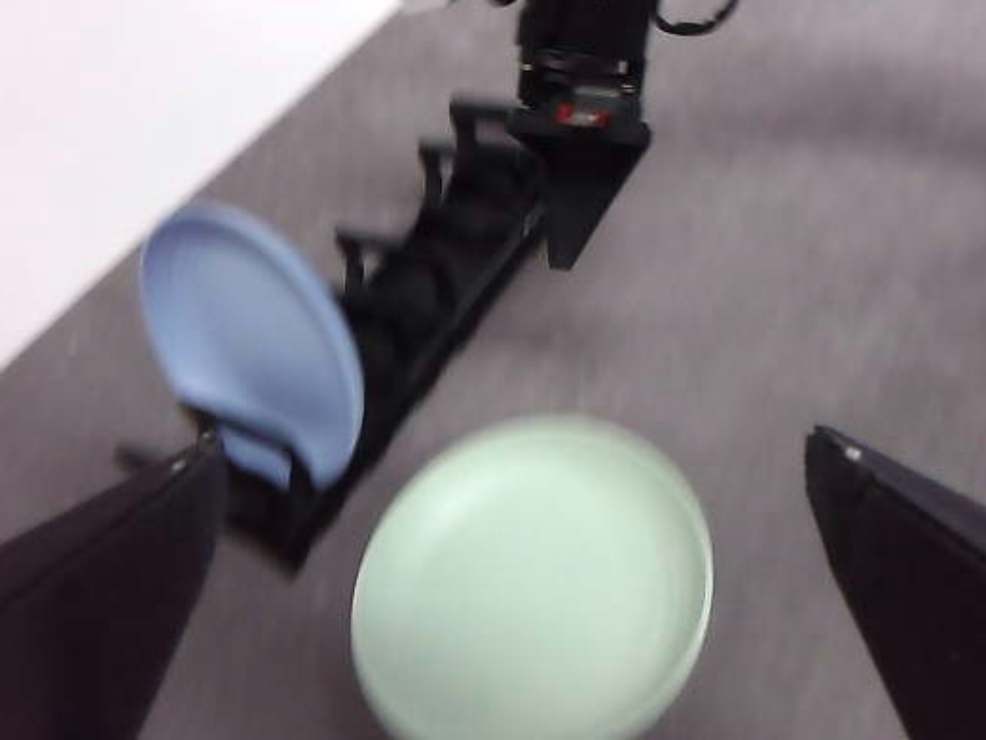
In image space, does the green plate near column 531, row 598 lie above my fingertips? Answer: No
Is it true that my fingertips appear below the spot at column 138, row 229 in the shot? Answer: Yes
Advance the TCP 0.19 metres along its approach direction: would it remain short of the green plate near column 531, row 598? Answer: Yes
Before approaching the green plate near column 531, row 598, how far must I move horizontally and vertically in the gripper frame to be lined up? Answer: Right 0.007 metres and down 0.261 metres
